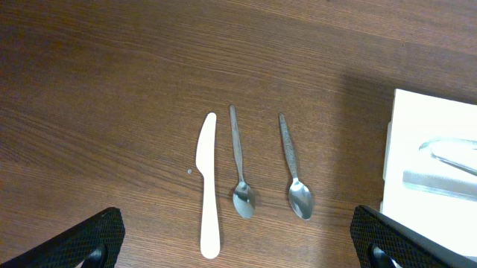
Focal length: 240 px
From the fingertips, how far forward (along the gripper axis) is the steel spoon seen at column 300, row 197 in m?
0.162 metres.
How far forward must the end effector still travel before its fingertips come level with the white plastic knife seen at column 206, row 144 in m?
0.199 metres.
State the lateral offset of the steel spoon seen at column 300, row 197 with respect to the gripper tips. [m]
Right by 0.076 metres.
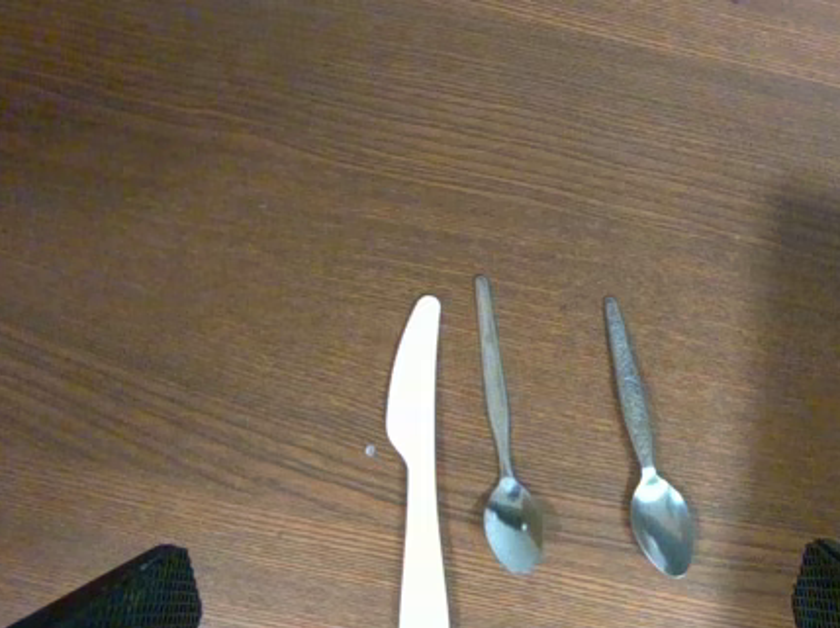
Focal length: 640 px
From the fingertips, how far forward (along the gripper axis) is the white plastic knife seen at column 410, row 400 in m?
0.193 metres.
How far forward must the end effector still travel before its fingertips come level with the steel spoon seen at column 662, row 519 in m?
0.161 metres.
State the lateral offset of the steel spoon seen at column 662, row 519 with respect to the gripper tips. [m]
Right by 0.076 metres.
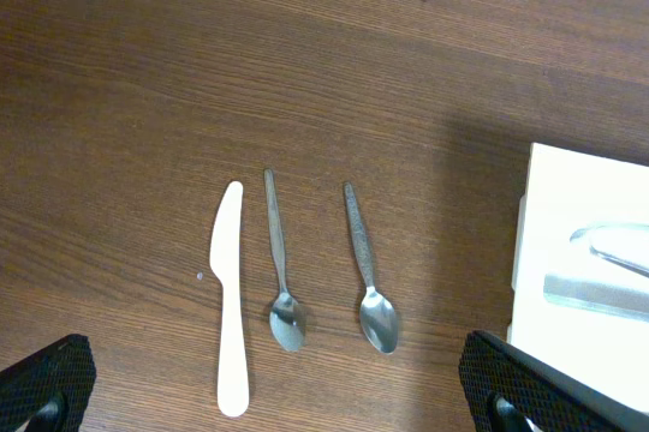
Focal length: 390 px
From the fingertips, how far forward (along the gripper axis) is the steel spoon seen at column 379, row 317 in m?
0.162 metres.
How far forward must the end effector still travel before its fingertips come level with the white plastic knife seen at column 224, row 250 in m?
0.191 metres.
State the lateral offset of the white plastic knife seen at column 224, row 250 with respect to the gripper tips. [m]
Left by 0.043 metres.
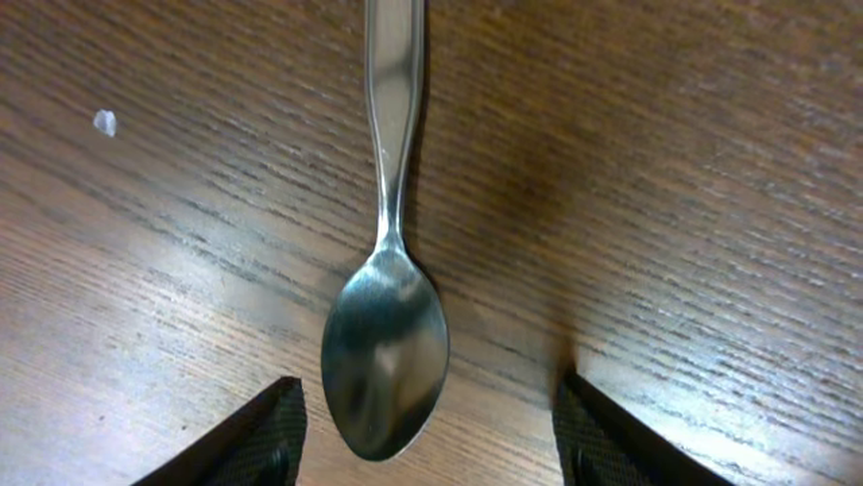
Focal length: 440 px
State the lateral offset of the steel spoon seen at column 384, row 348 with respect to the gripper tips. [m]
Left by 0.009 metres.
